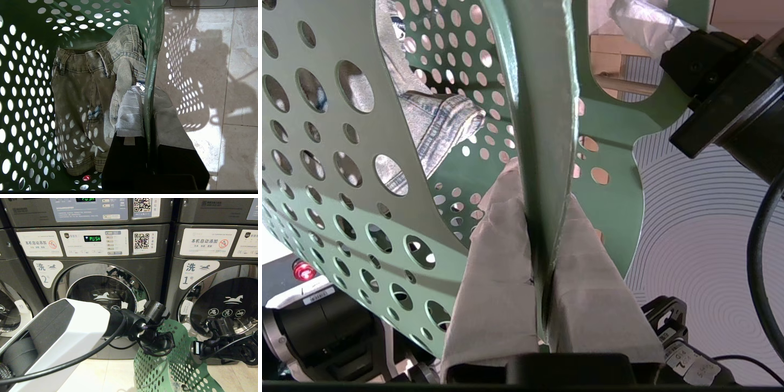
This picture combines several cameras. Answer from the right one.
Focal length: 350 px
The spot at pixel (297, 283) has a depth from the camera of 46.3 centimetres.
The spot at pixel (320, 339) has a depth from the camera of 54.2 centimetres.
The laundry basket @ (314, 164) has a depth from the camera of 18.4 centimetres.
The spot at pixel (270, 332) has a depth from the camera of 48.6 centimetres.
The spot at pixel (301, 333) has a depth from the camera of 51.9 centimetres.
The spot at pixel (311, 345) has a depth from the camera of 53.7 centimetres.
